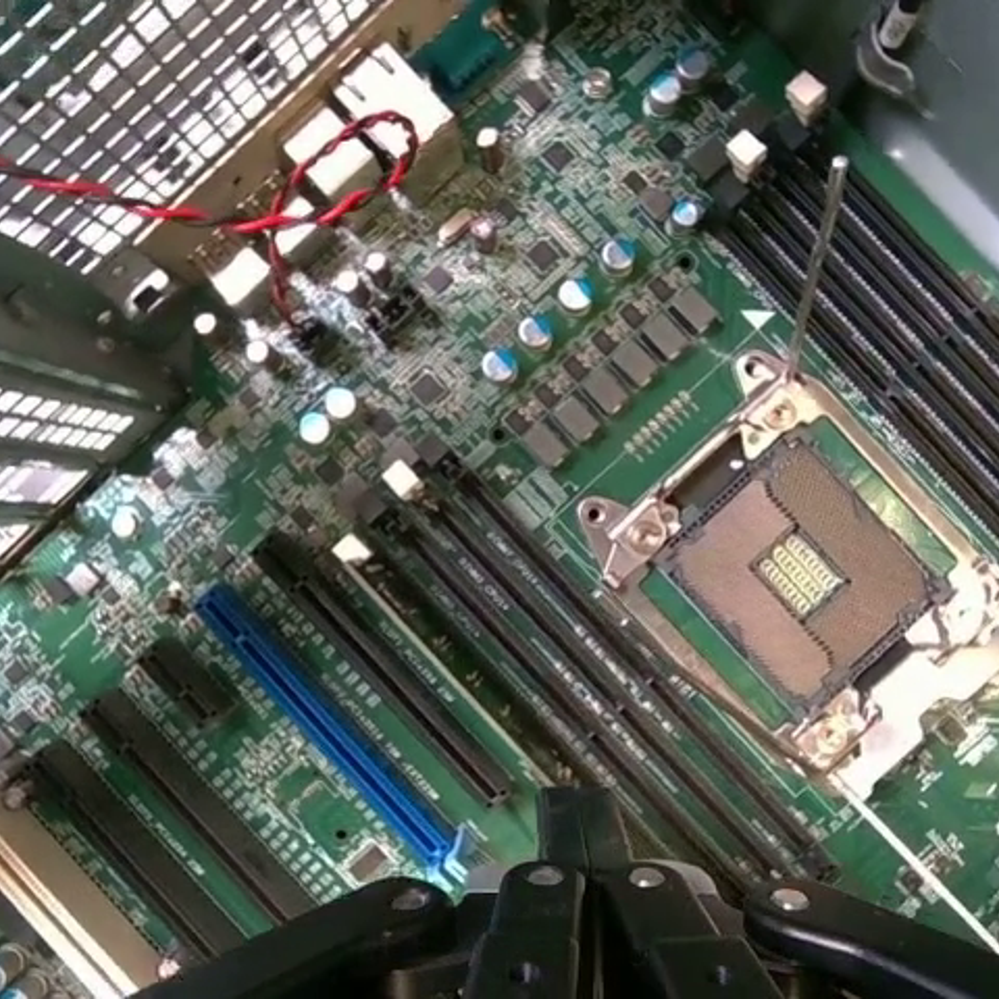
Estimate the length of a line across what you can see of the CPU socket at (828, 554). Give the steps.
Physical size ≈ 8.0 cm
Edges: (687, 683), (915, 476)
Size in the image = √((915 - 687)² + (683 - 476)²) = 308 px
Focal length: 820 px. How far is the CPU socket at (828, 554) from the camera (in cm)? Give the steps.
Distance = focal length × physical size / size in the image = 820 × 8.0 / 308 = 21.3 cm
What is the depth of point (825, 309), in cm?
21.2
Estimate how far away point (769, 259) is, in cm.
20.8
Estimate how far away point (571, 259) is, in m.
0.216
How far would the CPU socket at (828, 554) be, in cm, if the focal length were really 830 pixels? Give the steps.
Distance = focal length × physical size / size in the image = 830 × 8.0 / 308 = 21.6 cm
